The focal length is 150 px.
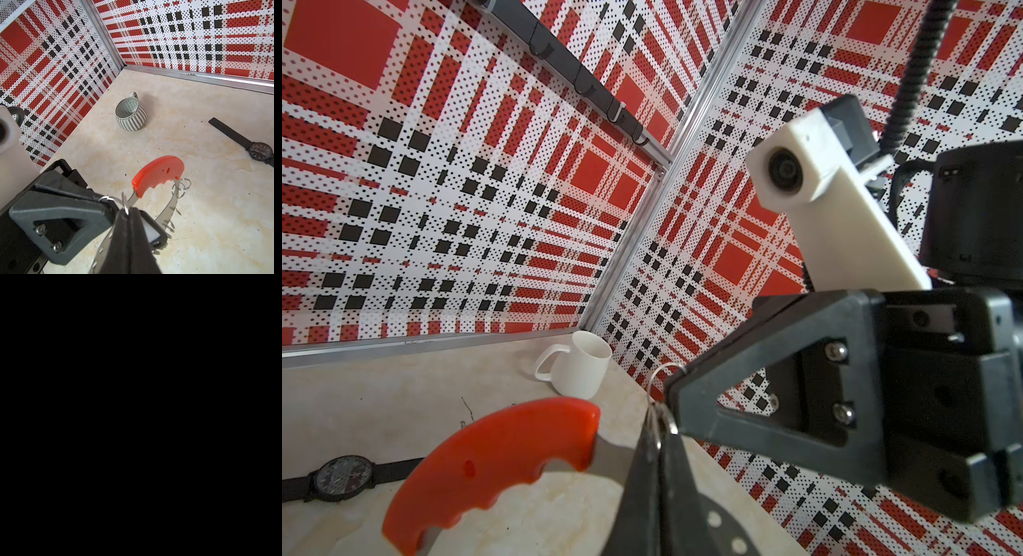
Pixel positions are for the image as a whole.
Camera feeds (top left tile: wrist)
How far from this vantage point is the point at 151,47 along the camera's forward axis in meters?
0.615

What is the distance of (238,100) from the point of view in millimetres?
435

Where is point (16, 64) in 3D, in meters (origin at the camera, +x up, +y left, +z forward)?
(0.236, 0.421, 0.505)

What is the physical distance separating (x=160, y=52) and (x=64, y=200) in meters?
0.635

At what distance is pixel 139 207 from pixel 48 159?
1.752ft

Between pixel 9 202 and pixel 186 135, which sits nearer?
pixel 9 202

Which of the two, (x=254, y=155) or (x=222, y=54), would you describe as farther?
(x=222, y=54)

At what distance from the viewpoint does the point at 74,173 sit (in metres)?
0.180

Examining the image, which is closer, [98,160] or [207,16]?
[207,16]

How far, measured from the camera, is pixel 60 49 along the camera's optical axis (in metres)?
0.588

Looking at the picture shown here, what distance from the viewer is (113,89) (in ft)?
2.307

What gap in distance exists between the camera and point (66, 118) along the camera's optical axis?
704 mm

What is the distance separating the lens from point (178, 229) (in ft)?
1.125

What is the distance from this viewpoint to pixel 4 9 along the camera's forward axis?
1.368 feet

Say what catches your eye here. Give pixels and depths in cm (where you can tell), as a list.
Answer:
- keys (151, 231)
- striped cup (130, 113)
- keyring (157, 173)
- watch (261, 152): 34.8 cm

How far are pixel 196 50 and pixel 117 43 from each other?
37.5cm

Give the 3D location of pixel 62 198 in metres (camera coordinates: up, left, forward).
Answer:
(-0.044, 0.057, 0.114)

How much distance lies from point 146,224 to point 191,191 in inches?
11.73
